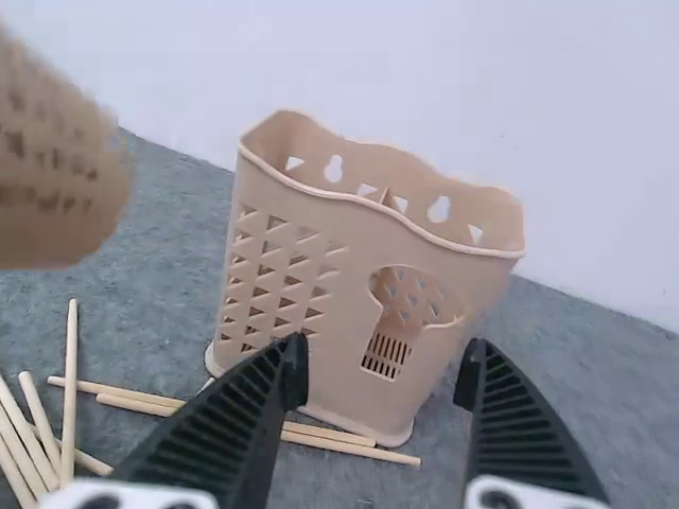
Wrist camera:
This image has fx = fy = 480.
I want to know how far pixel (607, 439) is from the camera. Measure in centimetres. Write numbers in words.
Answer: Thirty-five centimetres.
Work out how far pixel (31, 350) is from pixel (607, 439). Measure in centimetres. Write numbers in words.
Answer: Thirty-nine centimetres.
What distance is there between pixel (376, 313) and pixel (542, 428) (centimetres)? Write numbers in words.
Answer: Sixteen centimetres.
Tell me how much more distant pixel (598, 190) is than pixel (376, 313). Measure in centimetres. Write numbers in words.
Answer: Twenty-one centimetres.
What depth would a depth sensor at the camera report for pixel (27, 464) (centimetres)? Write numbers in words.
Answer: Twenty-three centimetres.
